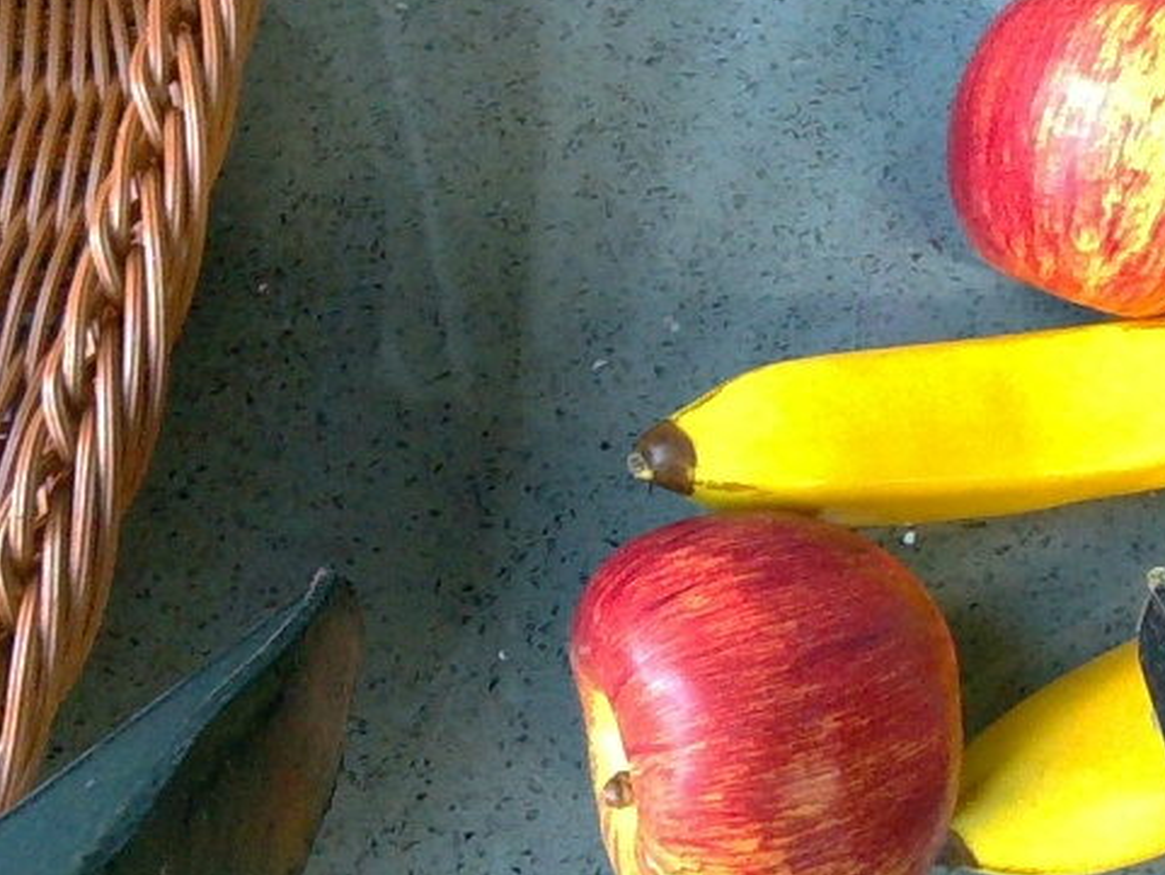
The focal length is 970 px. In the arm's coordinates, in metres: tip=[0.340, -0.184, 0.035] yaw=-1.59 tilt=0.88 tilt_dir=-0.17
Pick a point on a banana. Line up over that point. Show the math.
Banana: at (950, 430)
Where the gripper would land: (644, 654)
Offset right in the image ≈ 0.067 m
Offset up in the image ≈ 0.048 m
Image right, in the arm's axes = (cos(yaw), sin(yaw)) = (cos(-1.59), sin(-1.59)) = (-0.019, -1.000)
Image up, in the arm's axes = (-sin(yaw), cos(yaw)) = (1.000, -0.019)
Move = offset right × image right + offset up × image up = 0.067 × (-0.019, -1.000) + 0.048 × (1.000, -0.019) = (0.047, -0.068) m
Target = tip + move = (0.340, -0.184) + (0.047, -0.068) = (0.387, -0.252) m
Length of the move = √(0.047² + (-0.068)²) = 0.083 m
Lined up already (within 0.02 m)? 0.083 ≥ 0.02, so no
